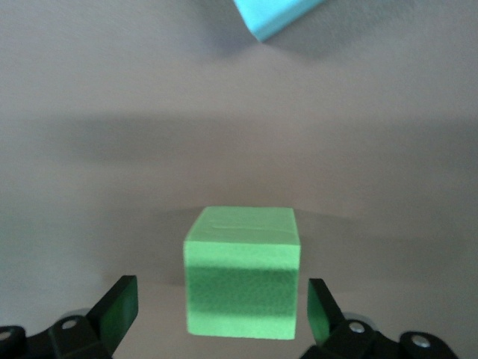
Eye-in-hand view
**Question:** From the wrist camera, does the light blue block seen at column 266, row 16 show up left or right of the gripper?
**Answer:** I'd say right.

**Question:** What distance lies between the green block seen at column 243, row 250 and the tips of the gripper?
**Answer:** The fingertips are 4.6 centimetres from the green block seen at column 243, row 250.

